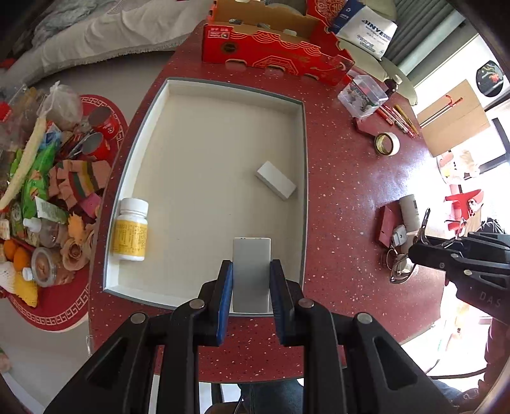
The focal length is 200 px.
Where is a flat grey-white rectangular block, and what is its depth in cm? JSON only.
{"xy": [251, 274], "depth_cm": 11.7}
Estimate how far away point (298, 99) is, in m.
0.30
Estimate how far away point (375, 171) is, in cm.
30.6
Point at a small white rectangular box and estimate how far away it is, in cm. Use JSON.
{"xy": [275, 180], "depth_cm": 23.6}
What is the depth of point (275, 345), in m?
0.21
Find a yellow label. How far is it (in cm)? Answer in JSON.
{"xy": [131, 230], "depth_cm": 16.5}
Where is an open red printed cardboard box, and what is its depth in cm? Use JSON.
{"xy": [274, 53], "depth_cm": 25.8}
